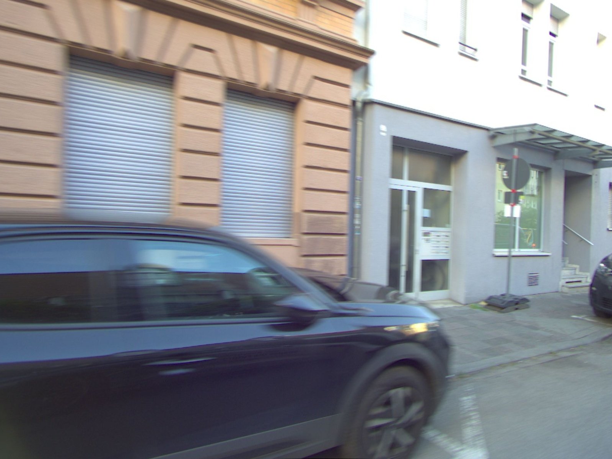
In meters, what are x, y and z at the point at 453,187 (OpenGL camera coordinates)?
(3.05, 0.83, -7.63)

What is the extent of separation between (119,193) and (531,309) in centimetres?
728

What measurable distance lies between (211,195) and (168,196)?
1.98ft

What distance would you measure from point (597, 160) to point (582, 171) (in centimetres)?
46

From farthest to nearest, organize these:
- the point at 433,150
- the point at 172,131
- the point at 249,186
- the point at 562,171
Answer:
the point at 562,171 → the point at 433,150 → the point at 249,186 → the point at 172,131

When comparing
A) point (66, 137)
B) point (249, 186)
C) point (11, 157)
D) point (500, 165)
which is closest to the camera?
point (11, 157)

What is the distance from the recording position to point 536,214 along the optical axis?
898 cm

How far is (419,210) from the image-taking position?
7.32 meters

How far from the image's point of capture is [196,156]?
5.10 meters

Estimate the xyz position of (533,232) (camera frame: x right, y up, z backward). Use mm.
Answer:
(5626, -68, -9018)

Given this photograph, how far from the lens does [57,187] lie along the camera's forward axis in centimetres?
442

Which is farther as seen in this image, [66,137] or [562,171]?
[562,171]

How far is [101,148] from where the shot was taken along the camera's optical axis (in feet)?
15.9

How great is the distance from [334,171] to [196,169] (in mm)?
2193

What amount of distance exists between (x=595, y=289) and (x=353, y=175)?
14.8ft

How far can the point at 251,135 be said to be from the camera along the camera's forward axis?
5.80 m

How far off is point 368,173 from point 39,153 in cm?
441

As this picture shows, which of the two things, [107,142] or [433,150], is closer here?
[107,142]

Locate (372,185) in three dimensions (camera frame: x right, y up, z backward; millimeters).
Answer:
(1123, 708, -6272)

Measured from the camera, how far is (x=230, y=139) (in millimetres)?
5586

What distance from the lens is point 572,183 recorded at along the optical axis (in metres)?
9.99

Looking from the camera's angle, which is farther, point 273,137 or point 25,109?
point 273,137

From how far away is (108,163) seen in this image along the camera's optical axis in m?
4.89
